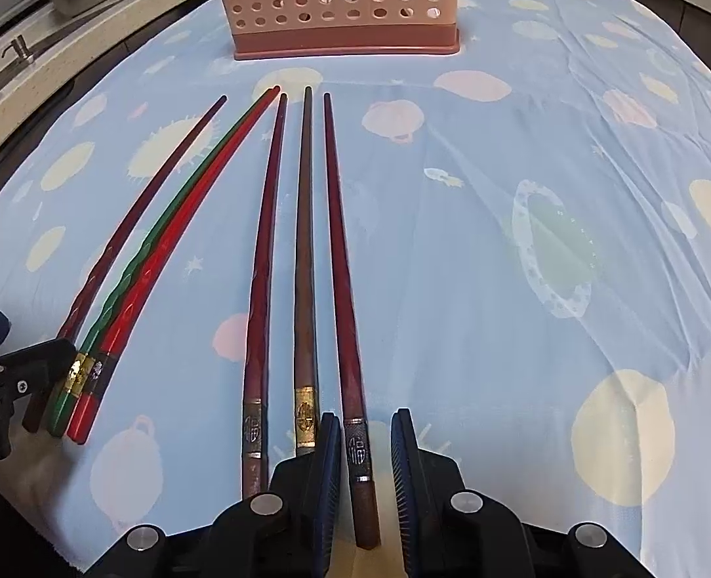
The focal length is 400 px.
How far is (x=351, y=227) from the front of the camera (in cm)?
16.9

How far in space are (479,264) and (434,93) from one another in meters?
0.132

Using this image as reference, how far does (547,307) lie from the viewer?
13.7 centimetres

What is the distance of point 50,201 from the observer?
22.8 cm

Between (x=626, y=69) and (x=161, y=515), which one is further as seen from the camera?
(x=626, y=69)

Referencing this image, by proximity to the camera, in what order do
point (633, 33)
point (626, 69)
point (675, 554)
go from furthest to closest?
point (633, 33) > point (626, 69) > point (675, 554)

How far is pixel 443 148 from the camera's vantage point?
19.3 centimetres

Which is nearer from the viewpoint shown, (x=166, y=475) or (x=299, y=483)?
(x=299, y=483)

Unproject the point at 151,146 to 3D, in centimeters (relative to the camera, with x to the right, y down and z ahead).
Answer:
(-13.6, -9.7, 23.6)

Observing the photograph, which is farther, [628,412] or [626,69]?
[626,69]

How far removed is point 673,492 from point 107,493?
0.200 m

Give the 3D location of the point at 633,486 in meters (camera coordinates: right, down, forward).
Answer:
(0.089, 0.061, 0.096)

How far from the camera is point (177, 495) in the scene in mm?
114

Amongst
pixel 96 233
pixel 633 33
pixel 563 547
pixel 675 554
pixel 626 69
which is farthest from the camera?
pixel 633 33

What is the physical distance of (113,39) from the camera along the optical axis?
383 millimetres

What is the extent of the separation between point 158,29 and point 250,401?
1.912 ft

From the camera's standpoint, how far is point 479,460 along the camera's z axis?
111 mm

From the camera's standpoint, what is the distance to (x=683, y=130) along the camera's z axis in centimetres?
19.8

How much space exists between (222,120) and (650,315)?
0.843ft

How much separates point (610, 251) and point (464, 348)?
82 mm

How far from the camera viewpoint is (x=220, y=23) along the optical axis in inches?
14.76

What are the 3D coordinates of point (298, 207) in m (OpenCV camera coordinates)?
(-0.026, -0.037, 0.180)
